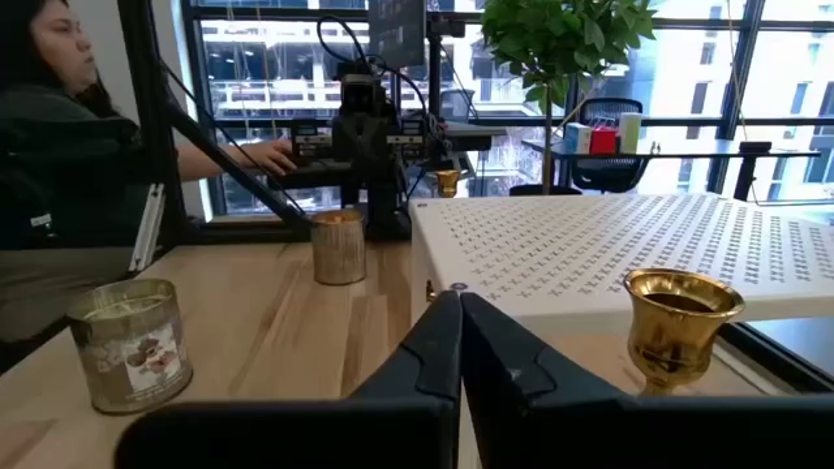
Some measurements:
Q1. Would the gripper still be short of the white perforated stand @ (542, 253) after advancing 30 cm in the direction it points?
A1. No.

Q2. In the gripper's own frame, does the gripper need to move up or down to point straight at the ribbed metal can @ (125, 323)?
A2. Down.

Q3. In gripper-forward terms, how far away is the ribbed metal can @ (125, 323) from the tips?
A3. 184 mm.

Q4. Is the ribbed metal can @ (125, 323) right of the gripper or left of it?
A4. Left.

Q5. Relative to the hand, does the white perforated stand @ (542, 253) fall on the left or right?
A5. Right.

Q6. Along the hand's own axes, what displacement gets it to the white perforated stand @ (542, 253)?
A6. 64 mm to the right, 51 mm down, 154 mm forward.

